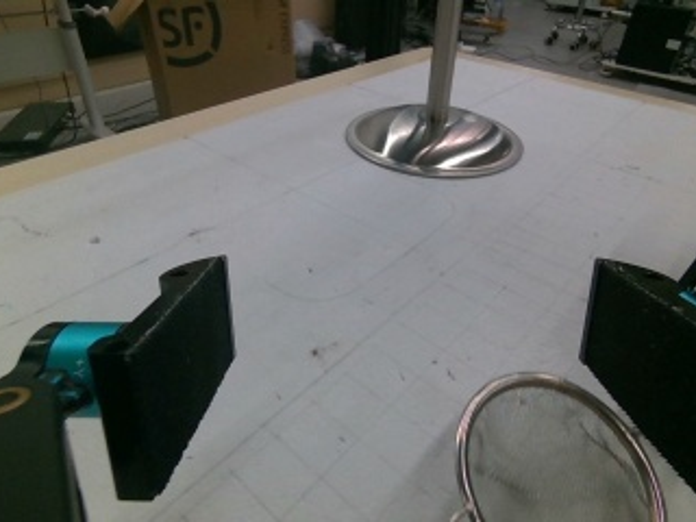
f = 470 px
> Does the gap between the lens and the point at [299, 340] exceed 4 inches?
Yes
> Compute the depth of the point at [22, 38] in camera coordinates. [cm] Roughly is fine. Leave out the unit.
150
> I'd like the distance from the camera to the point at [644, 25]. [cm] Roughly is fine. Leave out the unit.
276
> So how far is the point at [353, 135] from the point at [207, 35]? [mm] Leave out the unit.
1543
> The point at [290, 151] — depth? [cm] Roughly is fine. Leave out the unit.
38
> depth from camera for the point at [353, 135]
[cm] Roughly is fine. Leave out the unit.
39
